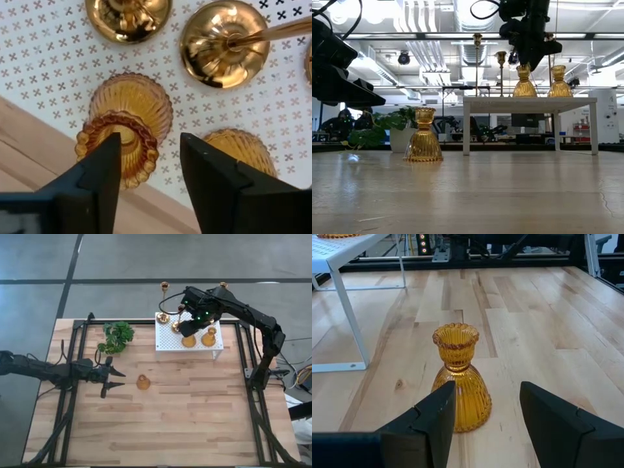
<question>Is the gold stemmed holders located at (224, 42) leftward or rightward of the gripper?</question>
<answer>Right</answer>
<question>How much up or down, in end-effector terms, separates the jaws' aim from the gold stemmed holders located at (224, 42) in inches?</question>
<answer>Up 1.6 inches</answer>
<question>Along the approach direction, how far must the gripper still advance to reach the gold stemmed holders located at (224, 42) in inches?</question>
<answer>2.8 inches</answer>
